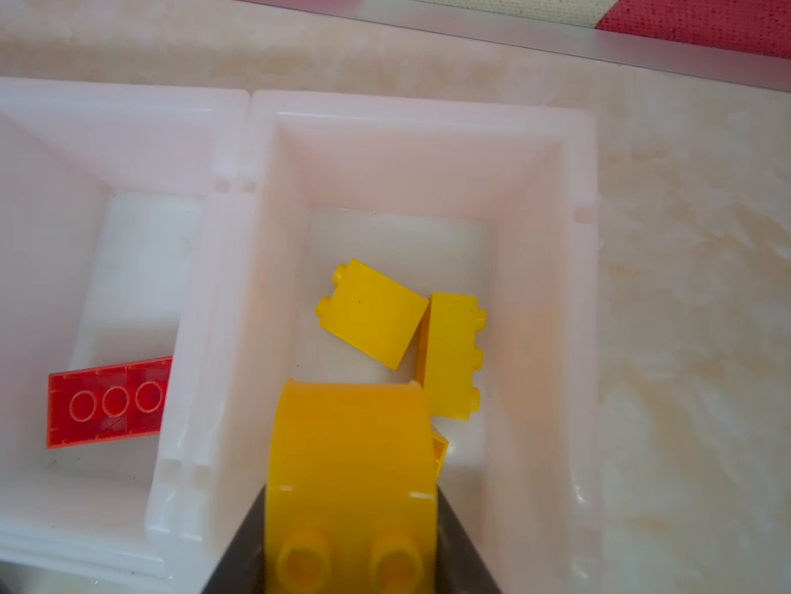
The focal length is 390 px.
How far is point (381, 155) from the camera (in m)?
0.157
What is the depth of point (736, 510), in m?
0.172
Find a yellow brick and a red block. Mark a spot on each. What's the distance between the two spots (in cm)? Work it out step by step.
Yellow brick: at (373, 310), depth ≈ 16.7 cm
Red block: at (106, 404), depth ≈ 17.8 cm
Gap across the image ≈ 12.9 cm
Depth gap = 17.8 - 16.7 = 1.1 cm
Total distance = √(gap across the image² + depth gap²) = √(12.9² + 1.1²) = 12.9 cm
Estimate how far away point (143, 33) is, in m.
0.255
